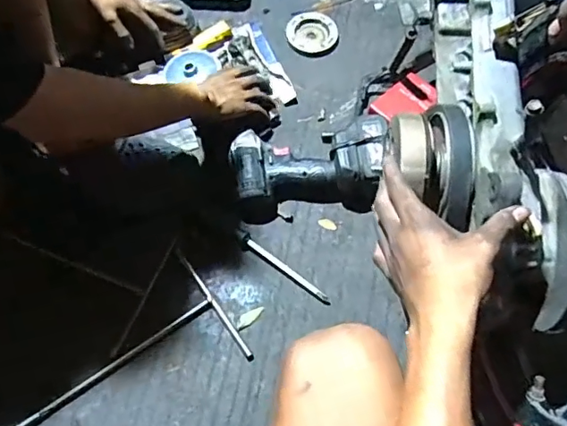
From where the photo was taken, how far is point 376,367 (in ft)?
1.276

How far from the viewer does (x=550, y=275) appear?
479 millimetres

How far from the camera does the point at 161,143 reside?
0.801 metres

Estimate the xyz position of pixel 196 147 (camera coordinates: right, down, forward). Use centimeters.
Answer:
(-14.1, -10.6, 83.6)

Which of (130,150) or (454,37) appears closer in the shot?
(454,37)

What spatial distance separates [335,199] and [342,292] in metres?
0.145

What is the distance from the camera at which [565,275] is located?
464 millimetres

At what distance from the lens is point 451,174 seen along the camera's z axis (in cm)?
49.4

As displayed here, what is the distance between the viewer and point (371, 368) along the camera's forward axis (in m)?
0.386

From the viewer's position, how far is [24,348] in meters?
0.696

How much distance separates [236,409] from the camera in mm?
679

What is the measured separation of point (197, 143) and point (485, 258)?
1.807ft

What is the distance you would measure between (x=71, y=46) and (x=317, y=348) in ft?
2.275

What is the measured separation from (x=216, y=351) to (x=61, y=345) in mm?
218

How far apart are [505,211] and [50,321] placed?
23.79 inches

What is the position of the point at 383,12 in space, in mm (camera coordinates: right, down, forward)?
(184, -370, 967)

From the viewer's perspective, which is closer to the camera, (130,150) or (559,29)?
(559,29)

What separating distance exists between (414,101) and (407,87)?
0.034 metres

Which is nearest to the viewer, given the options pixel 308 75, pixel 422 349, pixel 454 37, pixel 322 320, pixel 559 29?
pixel 422 349

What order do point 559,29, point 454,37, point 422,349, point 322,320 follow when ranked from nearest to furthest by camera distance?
point 422,349
point 559,29
point 454,37
point 322,320

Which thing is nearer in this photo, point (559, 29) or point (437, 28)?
point (559, 29)

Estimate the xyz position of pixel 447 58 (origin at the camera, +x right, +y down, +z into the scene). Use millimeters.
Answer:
(203, -190, 649)

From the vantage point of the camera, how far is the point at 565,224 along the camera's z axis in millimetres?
462
